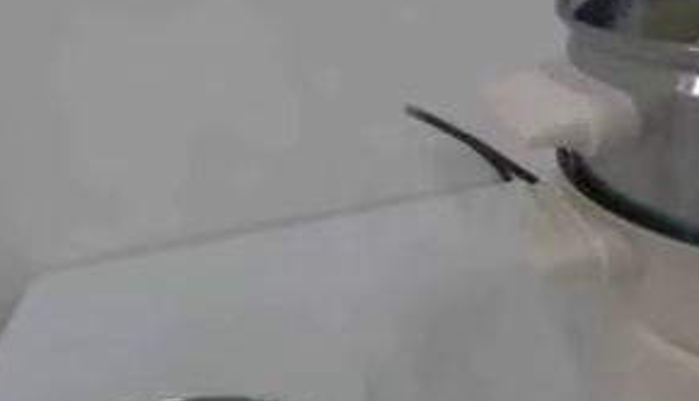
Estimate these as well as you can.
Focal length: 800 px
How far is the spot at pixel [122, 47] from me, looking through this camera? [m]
0.670 m
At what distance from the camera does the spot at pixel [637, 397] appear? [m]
0.374 m
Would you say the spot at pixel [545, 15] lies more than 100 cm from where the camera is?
no
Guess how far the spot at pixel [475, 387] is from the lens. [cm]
48.3 cm
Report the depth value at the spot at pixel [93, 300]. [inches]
26.1 in
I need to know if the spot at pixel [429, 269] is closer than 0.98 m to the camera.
yes
